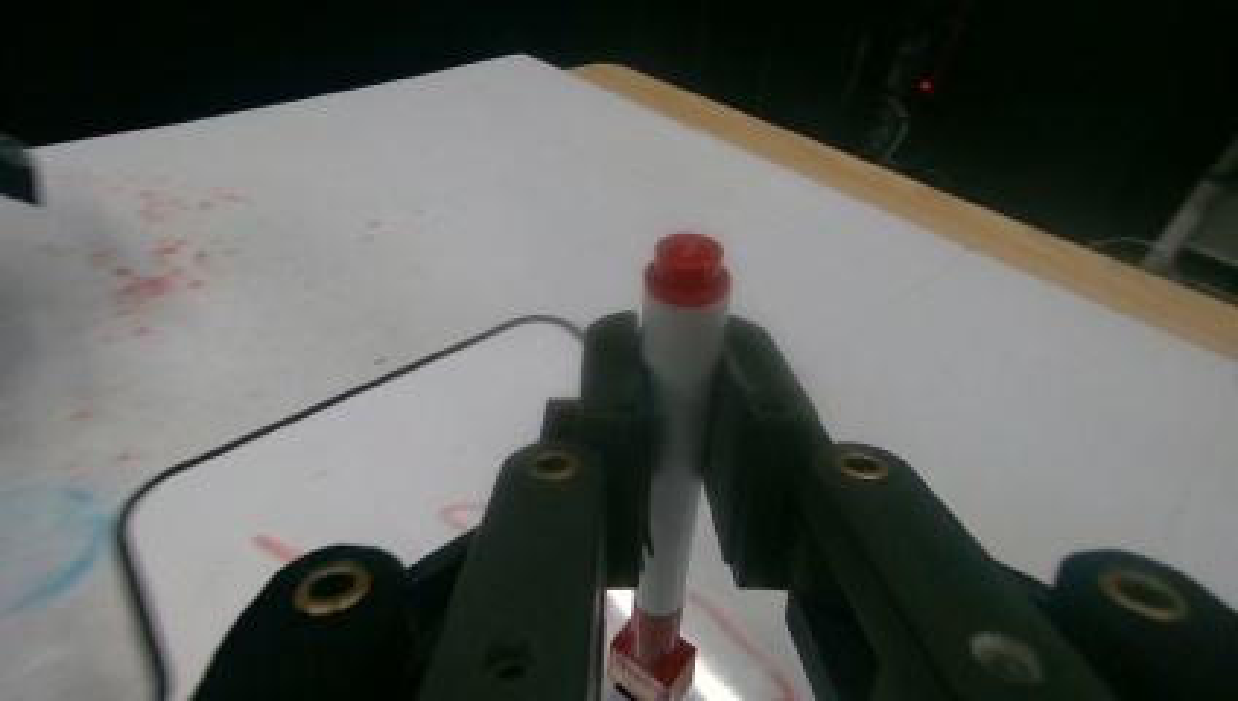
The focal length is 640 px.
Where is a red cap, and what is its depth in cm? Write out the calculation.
Pixel: (684, 273)
Edge pixels: (646, 270), (725, 270)
Span in pixels = 725 - 646 = 79 px
True span ≈ 1.0 cm
Depth = focal length * true span / span in pixels = 640 * 1.0 / 79 = 8.1 cm
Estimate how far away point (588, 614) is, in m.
0.05
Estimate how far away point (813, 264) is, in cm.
30.9
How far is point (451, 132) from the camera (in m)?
0.41
